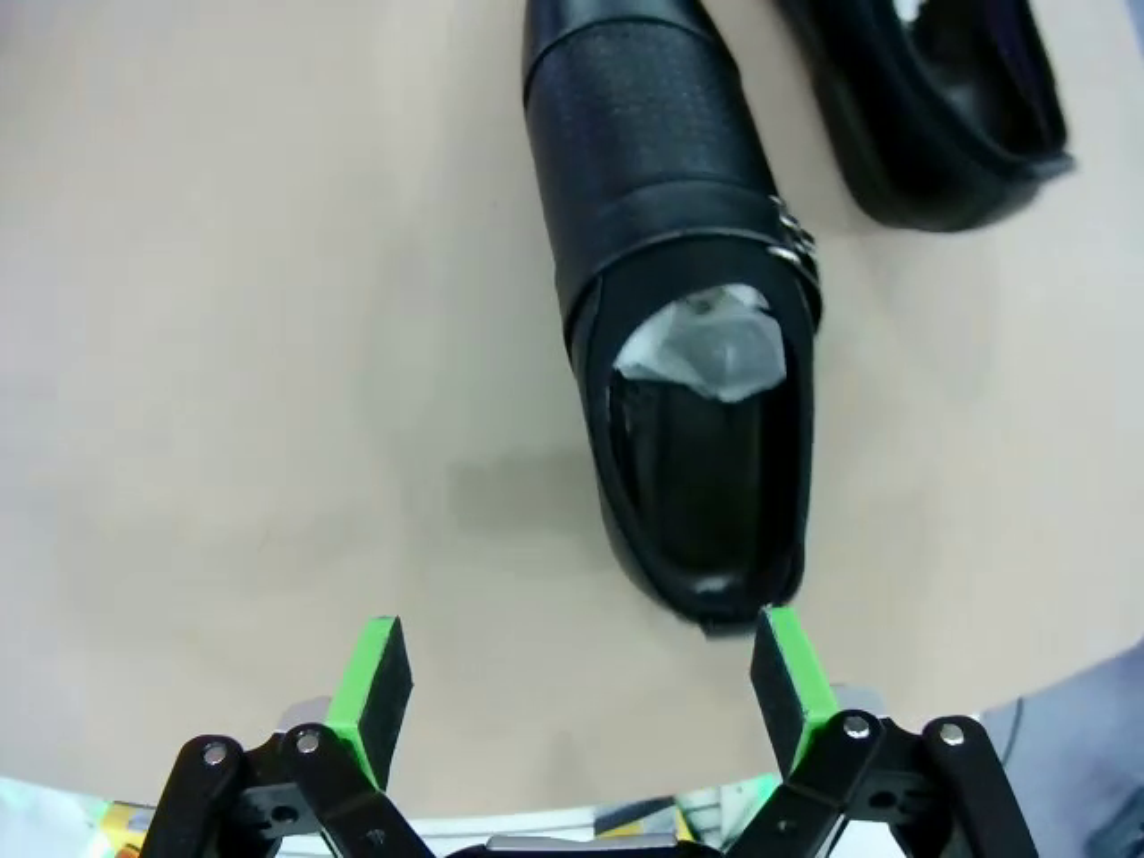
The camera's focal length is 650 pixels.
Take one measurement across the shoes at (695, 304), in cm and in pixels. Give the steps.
Real size: about 7.7 cm
Edges: (564, 327), (816, 283)
Size in pixels = sqrt((816 - 564)^2 + (327 - 283)^2) = 256 px
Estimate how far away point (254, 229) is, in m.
0.24
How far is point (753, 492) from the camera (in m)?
0.19
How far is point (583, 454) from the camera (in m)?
0.27
